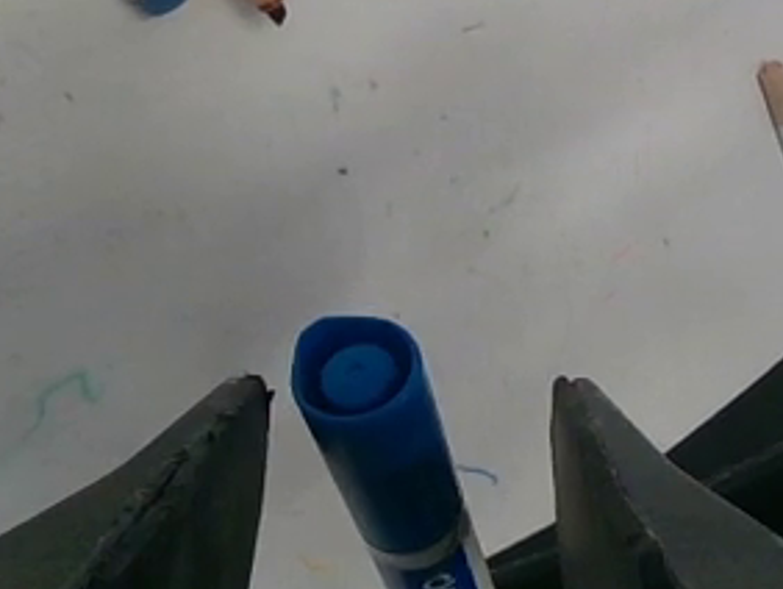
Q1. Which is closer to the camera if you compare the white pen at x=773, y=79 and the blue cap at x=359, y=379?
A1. Comparing the white pen at x=773, y=79 with the blue cap at x=359, y=379, the nearer to the camera is the blue cap.

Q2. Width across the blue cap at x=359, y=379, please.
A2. To fit around the blue cap at x=359, y=379, the fingers should spread 0.014 meters.

